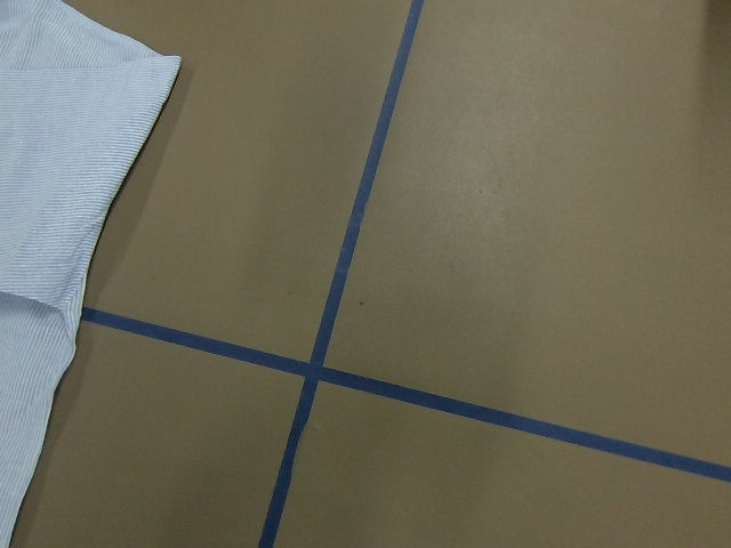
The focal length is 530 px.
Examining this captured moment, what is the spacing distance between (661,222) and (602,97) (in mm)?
115

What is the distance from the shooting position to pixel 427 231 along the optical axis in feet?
1.342

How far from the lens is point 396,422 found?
372 millimetres

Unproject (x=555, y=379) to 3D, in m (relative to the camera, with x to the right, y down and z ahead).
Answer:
(0.136, 0.077, 0.380)

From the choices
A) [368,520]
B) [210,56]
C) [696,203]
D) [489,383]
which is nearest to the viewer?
[368,520]

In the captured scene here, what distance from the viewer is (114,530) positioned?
0.353 metres

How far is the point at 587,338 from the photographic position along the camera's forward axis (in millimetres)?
388

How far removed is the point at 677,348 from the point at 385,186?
24.9cm

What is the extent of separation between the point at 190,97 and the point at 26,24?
16.6cm

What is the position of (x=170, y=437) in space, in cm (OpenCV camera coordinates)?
(-13.7, 11.6, 36.9)

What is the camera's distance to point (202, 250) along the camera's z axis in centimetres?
40.5

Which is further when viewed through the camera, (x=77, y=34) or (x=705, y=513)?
(x=77, y=34)

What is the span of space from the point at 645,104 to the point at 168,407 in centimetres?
44.5

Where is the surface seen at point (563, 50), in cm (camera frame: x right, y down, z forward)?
(16.8, -19.0, 45.2)

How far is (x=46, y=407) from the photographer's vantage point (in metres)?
0.370

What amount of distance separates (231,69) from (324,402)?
287 millimetres

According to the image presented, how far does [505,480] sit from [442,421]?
2.24 inches

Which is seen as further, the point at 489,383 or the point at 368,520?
the point at 489,383

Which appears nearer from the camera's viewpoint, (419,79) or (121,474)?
(121,474)

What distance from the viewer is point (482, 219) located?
41.2 cm

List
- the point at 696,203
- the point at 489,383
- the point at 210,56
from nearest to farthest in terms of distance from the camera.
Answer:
the point at 489,383, the point at 696,203, the point at 210,56

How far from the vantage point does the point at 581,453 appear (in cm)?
36.7

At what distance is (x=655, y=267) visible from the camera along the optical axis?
40.2 centimetres
